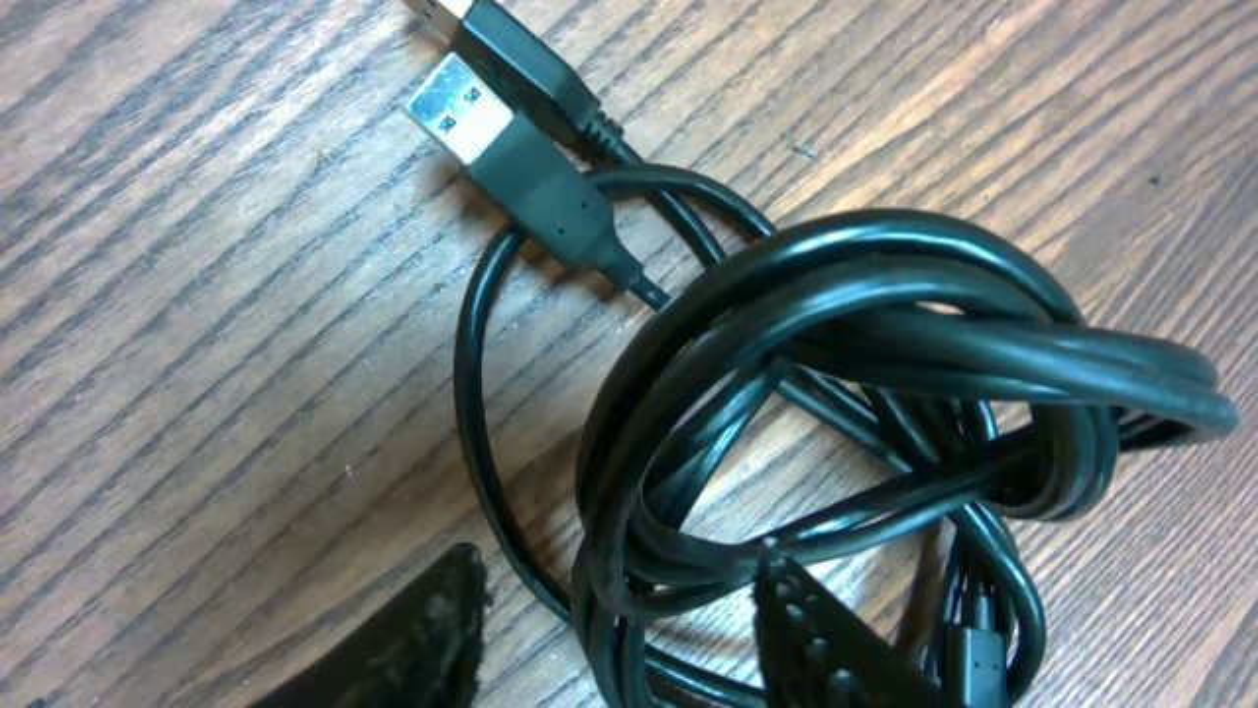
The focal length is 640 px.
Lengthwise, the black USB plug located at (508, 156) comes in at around 0.051 metres.
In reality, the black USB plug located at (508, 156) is 0.013 metres wide.
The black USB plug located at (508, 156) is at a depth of 0.104 metres.
